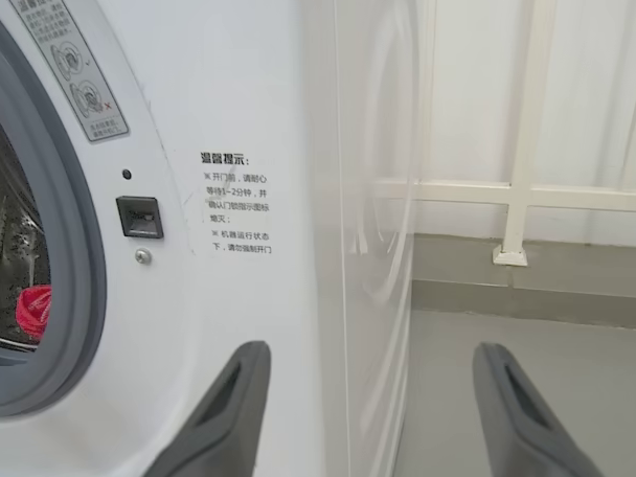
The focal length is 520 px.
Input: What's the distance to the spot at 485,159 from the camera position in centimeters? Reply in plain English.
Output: I'd estimate 98.6 centimetres.
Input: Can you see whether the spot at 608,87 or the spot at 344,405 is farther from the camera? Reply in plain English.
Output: I'd go with the spot at 608,87.
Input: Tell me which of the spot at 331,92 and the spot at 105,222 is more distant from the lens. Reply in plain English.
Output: Looks like the spot at 105,222.
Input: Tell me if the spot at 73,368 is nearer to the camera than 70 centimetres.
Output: Yes
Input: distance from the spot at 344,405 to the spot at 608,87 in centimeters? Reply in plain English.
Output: The distance is about 88.5 centimetres.
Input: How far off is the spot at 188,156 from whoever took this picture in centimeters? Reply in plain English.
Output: Depth: 21.9 centimetres.
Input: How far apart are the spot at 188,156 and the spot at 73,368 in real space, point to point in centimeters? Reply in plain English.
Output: Best guess: 17.7 centimetres.
